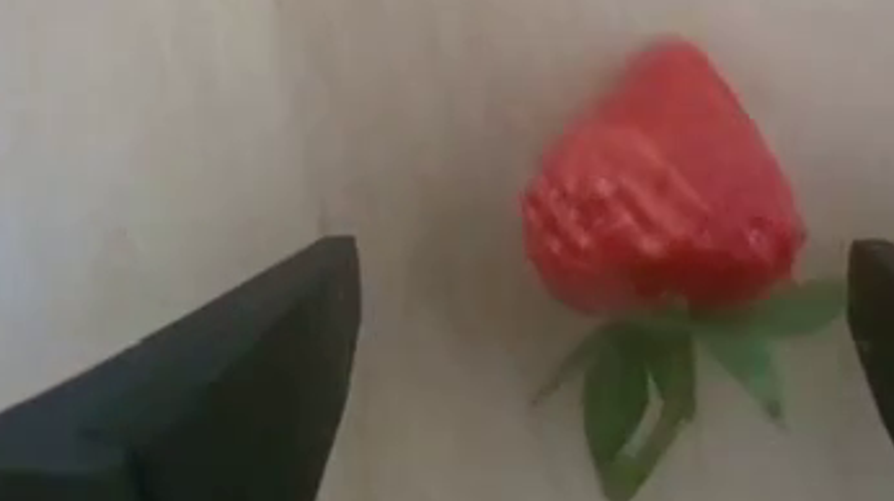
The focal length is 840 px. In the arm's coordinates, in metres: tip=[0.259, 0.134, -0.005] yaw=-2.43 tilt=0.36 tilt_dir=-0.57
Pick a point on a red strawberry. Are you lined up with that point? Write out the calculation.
Red strawberry: pixel (660, 200)
Going straight down, the gripper lands at: (620, 285)
Error right in the image ~ 0.004 m
Error up in the image ~ 0.012 m
Image right, in the arm's axes = (cos(yaw), sin(yaw)) = (cos(-2.43), sin(-2.43)) = (-0.757, -0.653)
Image up, in the arm's axes = (-sin(yaw), cos(yaw)) = (0.653, -0.757)
Move = error right * image right + error up * image up = 0.004 * (-0.757, -0.653) + 0.012 * (0.653, -0.757) = (0.005, -0.012) m
New position = tip + move = (0.259, 0.134) + (0.005, -0.012) = (0.264, 0.122) m
Length of the move = sqrt(0.005**2 + (-0.012)**2) = 0.013 m
Lined up (within 0.02 m)? 0.013 < 0.02, so yes
